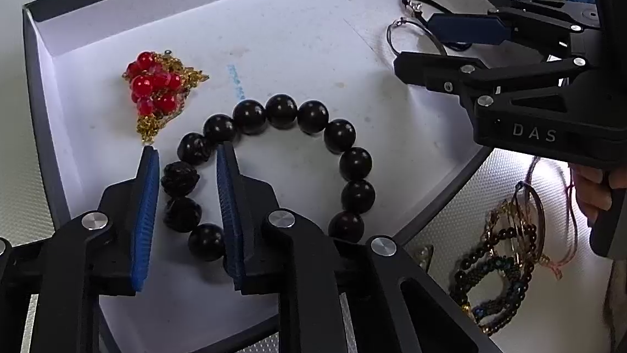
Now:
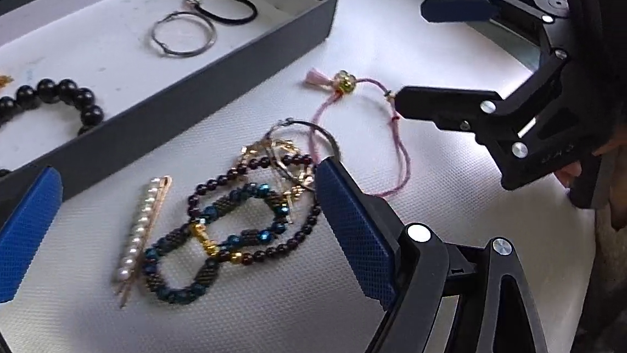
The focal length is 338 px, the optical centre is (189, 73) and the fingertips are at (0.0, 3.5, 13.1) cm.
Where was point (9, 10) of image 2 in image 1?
out of view
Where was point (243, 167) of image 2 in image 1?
[492, 238]
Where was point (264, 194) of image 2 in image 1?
[505, 268]
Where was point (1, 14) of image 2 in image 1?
out of view
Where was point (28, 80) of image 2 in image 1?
[237, 83]
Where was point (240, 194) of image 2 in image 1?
[489, 267]
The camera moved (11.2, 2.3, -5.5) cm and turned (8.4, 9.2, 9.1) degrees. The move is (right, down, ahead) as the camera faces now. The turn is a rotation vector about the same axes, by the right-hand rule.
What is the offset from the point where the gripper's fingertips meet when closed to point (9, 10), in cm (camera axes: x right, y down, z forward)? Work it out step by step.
Match in image 1: out of view, so can't triangulate
Estimated depth ~ 24.4 cm
Right of the camera ~ -14.7 cm
Down from the camera ~ -5.1 cm
From the fingertips = (right, down, depth) - fingertips = (-14.7, -5.1, 24.4) - (0.0, 3.5, 13.1) = (-14.7, -8.6, 11.3) cm
Between the fingers? no
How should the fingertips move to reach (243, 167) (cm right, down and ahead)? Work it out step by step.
Match in image 1: (492, 238)
Lens distortion: too large to triangulate
Estimated depth ~ 16.2 cm
Right of the camera ~ 2.7 cm
Down from the camera ~ 4.7 cm
From the fingertips = (right, down, depth) - fingertips = (2.7, 4.7, 16.2) - (0.0, 3.5, 13.1) = (2.7, 1.2, 3.1) cm
Between the fingers? no
